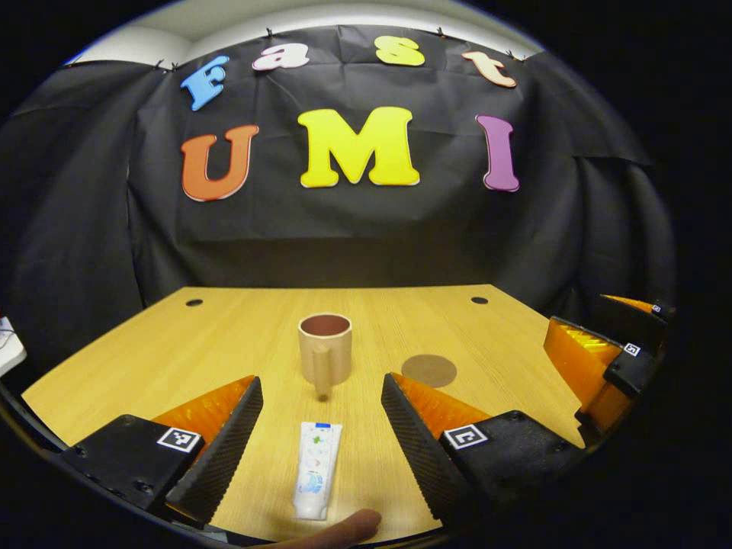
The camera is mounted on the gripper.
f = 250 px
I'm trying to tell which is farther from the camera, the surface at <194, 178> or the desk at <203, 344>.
The surface at <194, 178>

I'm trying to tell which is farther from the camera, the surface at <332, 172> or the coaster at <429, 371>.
The surface at <332, 172>

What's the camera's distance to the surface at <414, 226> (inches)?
26.1 inches

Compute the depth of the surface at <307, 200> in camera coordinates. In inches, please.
24.7 inches

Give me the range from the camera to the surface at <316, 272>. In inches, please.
26.5 inches

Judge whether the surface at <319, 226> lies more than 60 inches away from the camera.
No

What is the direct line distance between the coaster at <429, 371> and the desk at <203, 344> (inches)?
15.2 inches

